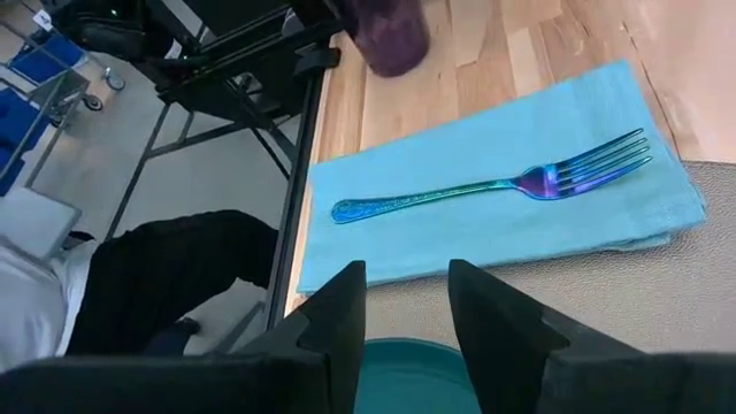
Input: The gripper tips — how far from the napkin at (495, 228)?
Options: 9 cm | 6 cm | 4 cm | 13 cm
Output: 13 cm
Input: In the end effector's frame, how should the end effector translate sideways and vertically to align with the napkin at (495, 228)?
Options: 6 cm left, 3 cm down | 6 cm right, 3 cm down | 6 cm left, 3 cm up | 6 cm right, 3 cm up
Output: 6 cm right, 3 cm down
